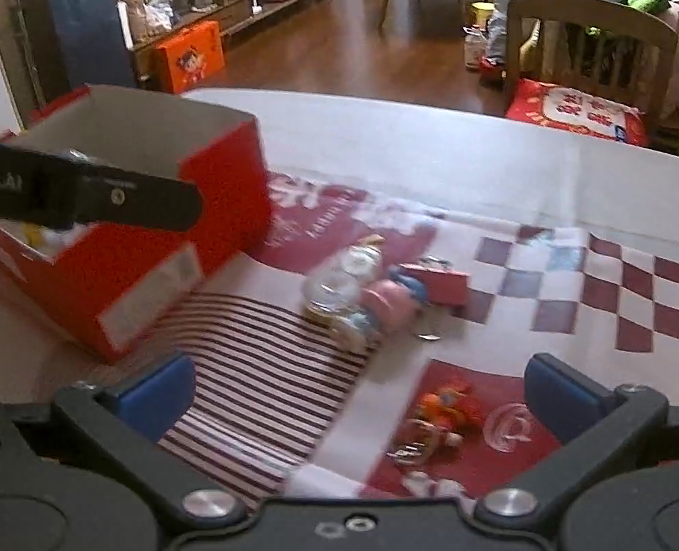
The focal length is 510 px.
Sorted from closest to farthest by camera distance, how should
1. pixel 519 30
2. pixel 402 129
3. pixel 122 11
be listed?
pixel 402 129
pixel 519 30
pixel 122 11

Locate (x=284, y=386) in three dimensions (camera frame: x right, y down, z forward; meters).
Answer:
(-0.037, 0.075, 0.339)

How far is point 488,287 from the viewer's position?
391 mm

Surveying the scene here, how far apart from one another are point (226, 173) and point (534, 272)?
10.23 inches

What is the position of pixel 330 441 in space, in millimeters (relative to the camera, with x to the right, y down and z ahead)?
(-6, 103, 306)

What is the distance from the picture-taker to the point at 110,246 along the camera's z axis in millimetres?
321

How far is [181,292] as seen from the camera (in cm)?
39.8

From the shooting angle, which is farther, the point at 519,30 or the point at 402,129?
the point at 519,30

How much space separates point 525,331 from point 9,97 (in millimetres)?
2243

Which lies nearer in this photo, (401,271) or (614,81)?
(401,271)

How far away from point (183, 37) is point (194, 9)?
1.534ft

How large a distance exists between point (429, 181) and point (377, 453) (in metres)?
0.300

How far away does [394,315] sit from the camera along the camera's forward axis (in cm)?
35.0

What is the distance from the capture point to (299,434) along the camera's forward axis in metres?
0.311

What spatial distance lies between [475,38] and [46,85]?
2.263 metres

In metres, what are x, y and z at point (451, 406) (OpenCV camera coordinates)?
(0.068, 0.081, 0.301)

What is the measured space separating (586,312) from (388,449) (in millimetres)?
176

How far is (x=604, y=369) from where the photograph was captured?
313 mm

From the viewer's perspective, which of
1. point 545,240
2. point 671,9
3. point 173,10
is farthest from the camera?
point 173,10

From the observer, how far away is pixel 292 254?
1.438 feet

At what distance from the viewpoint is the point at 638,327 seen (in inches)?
13.28

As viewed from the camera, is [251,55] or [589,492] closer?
[589,492]

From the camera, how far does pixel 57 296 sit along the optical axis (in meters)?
0.330
